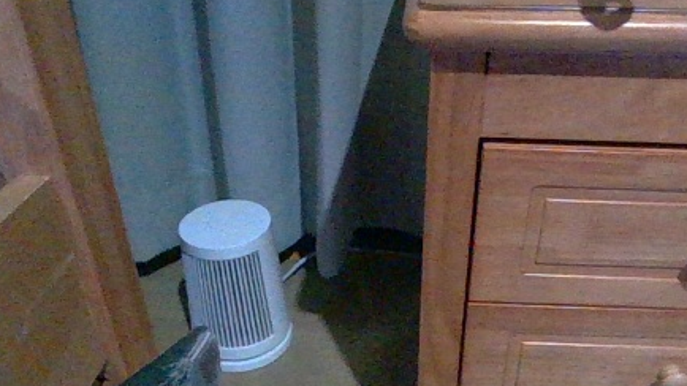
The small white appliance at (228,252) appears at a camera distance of 29 inches.
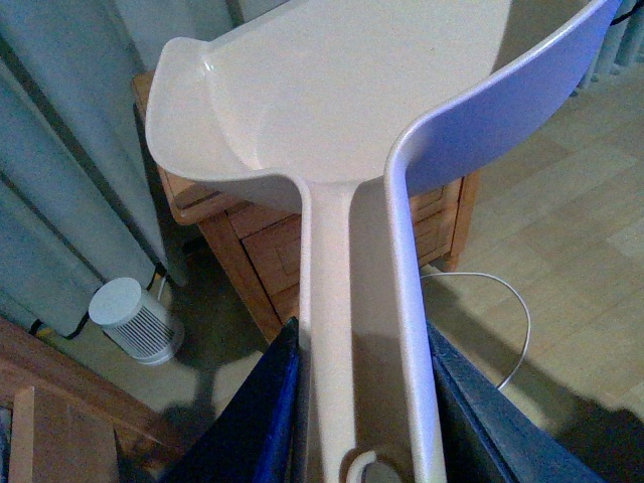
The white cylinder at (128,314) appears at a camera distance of 30 inches.
